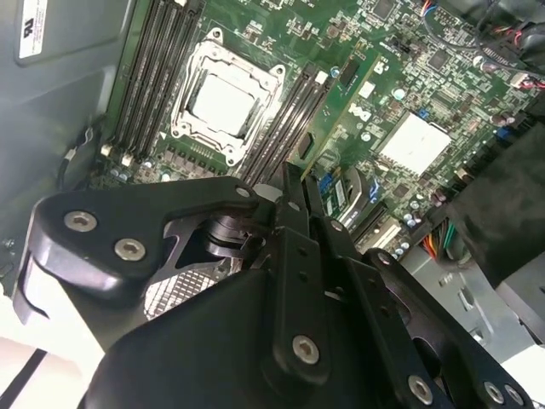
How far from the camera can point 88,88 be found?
25.8 centimetres

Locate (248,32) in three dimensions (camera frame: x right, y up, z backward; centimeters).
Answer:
(-1.8, 13.0, -25.9)

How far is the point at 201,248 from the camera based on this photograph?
10.9 centimetres

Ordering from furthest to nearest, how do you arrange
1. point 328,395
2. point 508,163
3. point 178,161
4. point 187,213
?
point 178,161
point 508,163
point 187,213
point 328,395

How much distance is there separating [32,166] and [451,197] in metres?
0.346

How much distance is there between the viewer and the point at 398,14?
244mm

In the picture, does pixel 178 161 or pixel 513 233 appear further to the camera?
pixel 178 161

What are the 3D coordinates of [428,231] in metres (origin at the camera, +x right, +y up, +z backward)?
(0.148, -0.028, -0.316)

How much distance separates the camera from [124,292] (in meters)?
0.070

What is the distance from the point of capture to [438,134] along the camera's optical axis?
11.04 inches

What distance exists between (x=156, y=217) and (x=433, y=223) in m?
0.294

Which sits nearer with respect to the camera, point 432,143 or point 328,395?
point 328,395

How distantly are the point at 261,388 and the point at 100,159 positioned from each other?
1.073ft

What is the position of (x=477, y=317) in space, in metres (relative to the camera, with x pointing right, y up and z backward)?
(0.156, -0.088, -0.253)

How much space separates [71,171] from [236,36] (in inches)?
7.20

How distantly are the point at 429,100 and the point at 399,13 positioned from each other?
7.2cm

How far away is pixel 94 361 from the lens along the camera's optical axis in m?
0.066

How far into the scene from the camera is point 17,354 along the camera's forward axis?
1392 mm

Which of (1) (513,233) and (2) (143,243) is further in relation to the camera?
(1) (513,233)

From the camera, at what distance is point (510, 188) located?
24.5 cm

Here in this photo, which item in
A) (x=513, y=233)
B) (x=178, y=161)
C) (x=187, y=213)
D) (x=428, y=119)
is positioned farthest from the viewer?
(x=178, y=161)

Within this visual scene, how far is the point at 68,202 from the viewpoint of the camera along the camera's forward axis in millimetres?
77

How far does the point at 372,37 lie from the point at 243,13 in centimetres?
9.9
